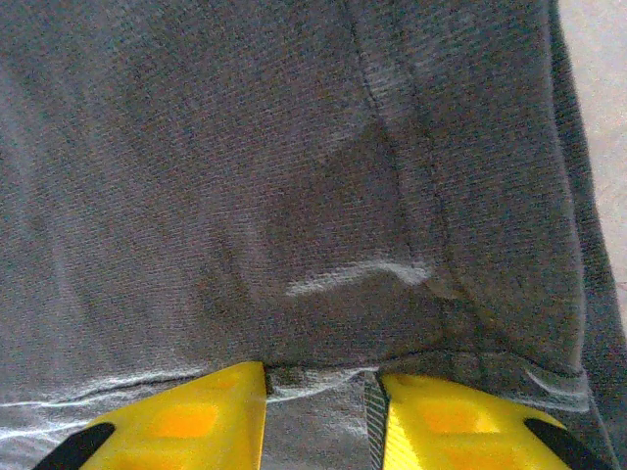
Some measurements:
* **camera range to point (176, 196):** 86 millimetres
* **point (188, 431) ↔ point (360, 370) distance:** 39 millimetres
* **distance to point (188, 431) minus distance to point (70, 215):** -24 millimetres
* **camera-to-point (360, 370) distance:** 89 millimetres
